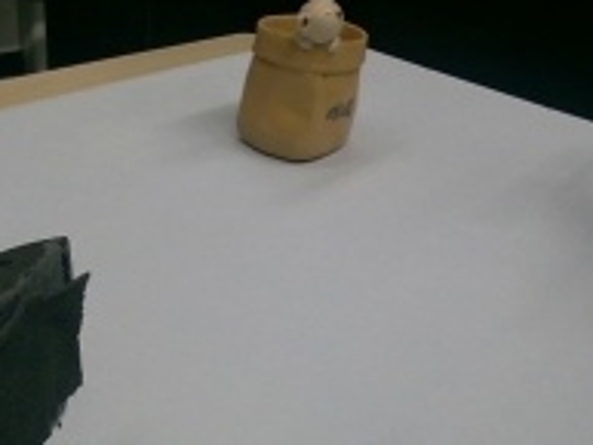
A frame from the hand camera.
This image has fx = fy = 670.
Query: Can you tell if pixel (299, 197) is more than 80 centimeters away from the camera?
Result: no
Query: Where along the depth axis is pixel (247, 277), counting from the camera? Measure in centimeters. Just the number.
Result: 31.7
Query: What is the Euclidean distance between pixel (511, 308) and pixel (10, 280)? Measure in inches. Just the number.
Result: 11.4
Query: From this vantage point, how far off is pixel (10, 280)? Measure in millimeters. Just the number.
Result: 71
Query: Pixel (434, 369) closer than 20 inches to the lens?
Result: yes
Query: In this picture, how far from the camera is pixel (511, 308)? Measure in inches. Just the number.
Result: 12.8
